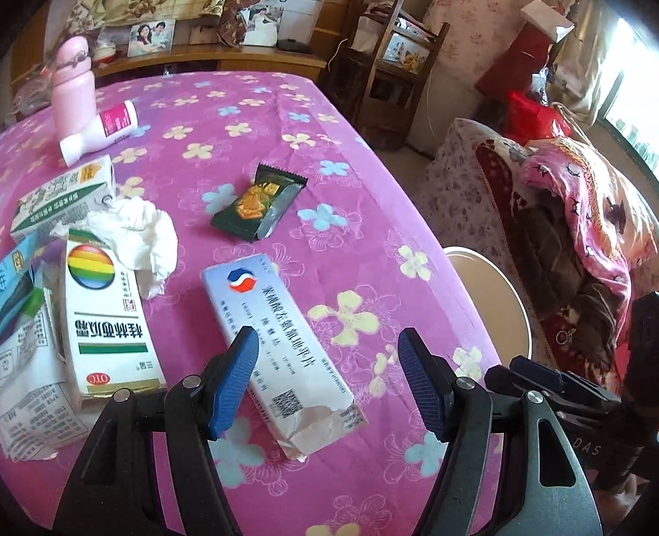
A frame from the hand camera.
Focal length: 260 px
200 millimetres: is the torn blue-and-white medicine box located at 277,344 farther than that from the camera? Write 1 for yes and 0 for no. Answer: 0
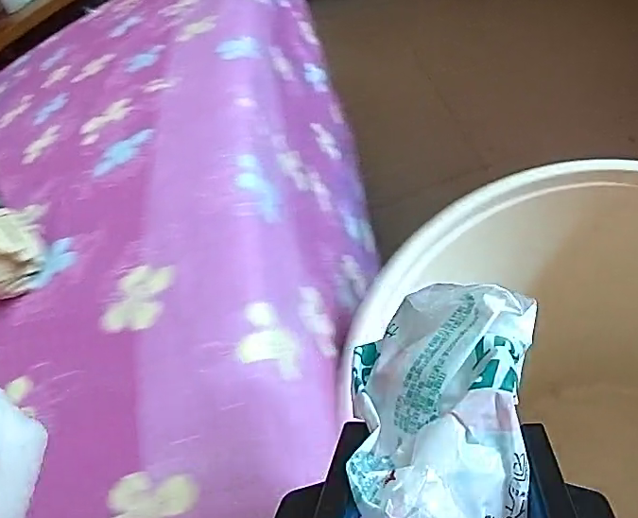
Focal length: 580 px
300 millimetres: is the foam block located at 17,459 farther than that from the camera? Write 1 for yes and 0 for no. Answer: 0
